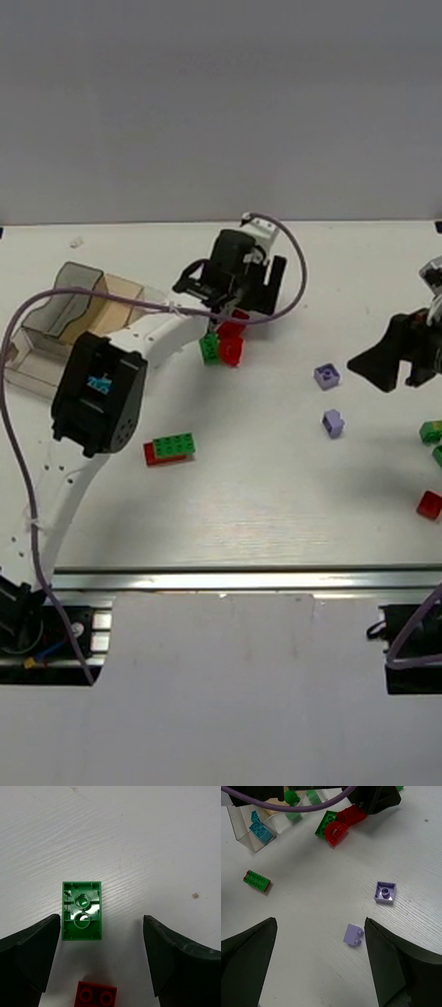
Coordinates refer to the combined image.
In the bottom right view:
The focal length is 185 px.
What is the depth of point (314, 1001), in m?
0.33
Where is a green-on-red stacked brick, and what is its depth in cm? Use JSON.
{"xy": [256, 881], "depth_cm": 42.0}
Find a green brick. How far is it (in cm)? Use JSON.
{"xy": [326, 823], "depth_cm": 41.5}
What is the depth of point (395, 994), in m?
0.08
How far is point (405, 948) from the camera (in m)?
0.09
